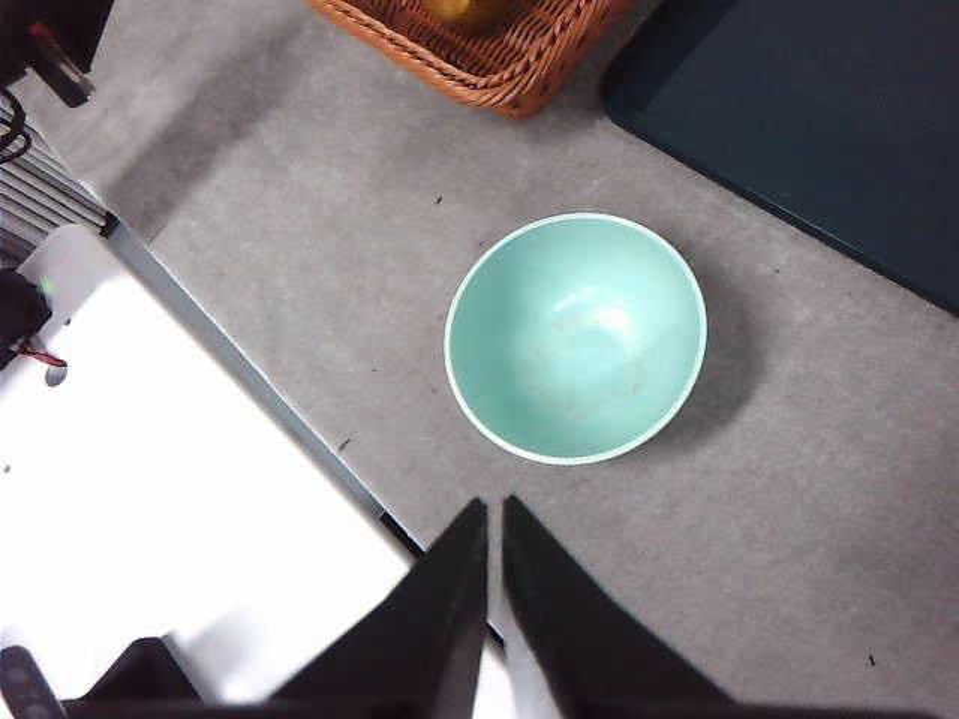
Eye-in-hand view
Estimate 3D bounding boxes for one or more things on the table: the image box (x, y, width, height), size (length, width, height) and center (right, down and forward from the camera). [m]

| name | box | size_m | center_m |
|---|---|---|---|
| mint green bowl | [444, 213, 263, 251] | [0.118, 0.114, 0.052] | [0.049, -0.006, 0.335] |

